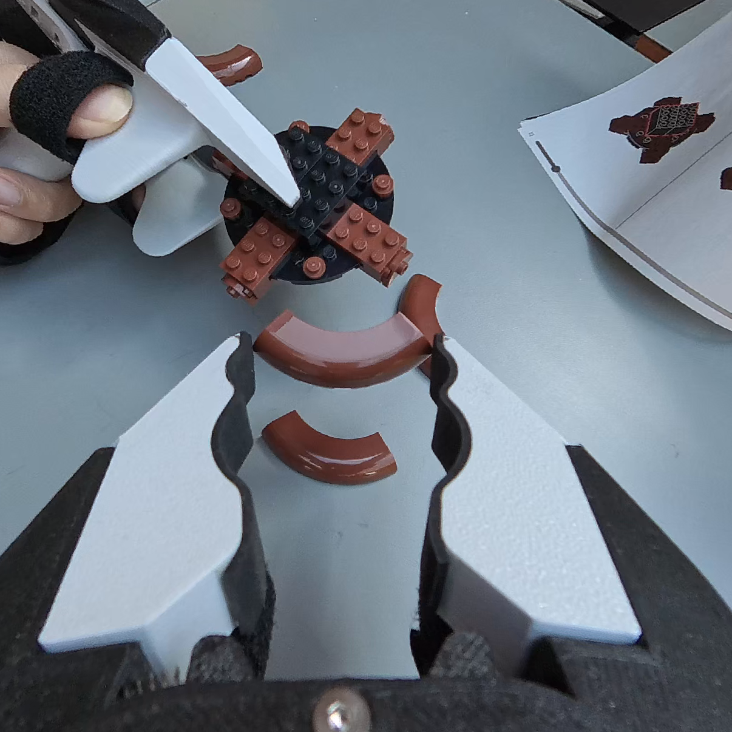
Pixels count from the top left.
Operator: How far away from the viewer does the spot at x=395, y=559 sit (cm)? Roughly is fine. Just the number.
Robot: 18
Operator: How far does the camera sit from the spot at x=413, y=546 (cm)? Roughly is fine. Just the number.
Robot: 18
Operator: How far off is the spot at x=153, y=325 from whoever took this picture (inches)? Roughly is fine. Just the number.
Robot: 9
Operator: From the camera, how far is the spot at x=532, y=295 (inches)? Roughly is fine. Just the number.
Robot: 9
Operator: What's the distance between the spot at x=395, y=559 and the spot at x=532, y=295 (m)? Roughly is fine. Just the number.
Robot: 0.14
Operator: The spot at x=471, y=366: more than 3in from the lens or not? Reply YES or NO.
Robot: YES
